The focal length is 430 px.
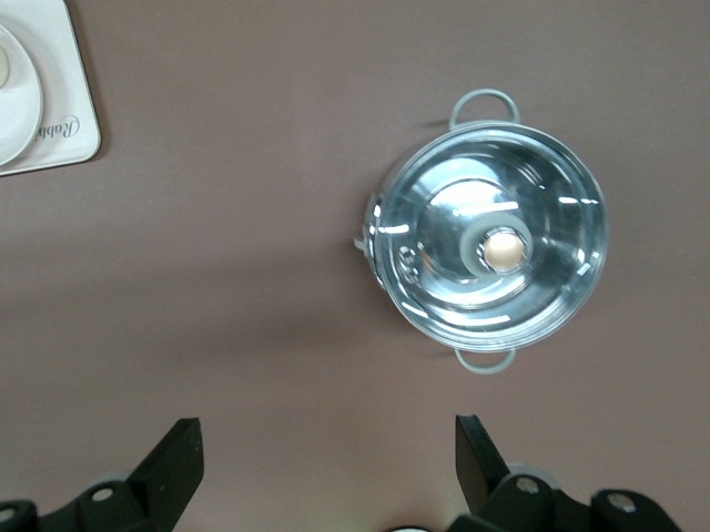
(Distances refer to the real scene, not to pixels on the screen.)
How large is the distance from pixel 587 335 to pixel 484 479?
22.24 inches

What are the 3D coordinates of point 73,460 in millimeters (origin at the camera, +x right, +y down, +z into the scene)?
(-451, 307, 675)

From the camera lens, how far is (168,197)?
588 mm

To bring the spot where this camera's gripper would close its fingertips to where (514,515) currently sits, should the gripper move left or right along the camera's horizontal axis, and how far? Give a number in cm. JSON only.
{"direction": "right", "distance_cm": 4.5}

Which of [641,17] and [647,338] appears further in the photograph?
[647,338]

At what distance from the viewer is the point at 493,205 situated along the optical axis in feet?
1.75

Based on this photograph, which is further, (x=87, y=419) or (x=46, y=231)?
(x=87, y=419)

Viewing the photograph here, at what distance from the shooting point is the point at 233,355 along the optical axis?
62.9 centimetres

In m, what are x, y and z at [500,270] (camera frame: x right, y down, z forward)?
(0.136, 0.003, 0.407)

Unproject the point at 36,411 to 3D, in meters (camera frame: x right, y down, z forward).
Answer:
(-0.500, 0.224, 0.661)

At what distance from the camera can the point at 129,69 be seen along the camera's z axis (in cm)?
55.7

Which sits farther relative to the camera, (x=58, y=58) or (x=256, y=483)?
(x=256, y=483)

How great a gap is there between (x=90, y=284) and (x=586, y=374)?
0.72 meters

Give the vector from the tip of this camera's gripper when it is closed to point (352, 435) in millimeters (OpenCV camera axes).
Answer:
(2, 193, 481)

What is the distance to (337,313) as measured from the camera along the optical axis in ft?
2.00

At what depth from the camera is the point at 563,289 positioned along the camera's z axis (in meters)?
0.47

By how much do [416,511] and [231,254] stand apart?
48.6 centimetres

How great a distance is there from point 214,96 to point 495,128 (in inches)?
14.13

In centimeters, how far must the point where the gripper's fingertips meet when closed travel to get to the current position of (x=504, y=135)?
37.2

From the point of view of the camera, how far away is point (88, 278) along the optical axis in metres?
0.61

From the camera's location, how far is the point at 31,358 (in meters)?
0.64

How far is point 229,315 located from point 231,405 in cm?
14.2

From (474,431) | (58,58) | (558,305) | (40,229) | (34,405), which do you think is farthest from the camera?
(34,405)

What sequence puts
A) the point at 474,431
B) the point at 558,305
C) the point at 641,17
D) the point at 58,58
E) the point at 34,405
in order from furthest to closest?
1. the point at 34,405
2. the point at 58,58
3. the point at 641,17
4. the point at 558,305
5. the point at 474,431

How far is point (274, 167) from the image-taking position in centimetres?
57.3

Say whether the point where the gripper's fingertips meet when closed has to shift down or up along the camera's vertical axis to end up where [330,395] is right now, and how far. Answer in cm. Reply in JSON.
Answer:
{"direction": "down", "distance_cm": 12.9}

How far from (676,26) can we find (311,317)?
588mm
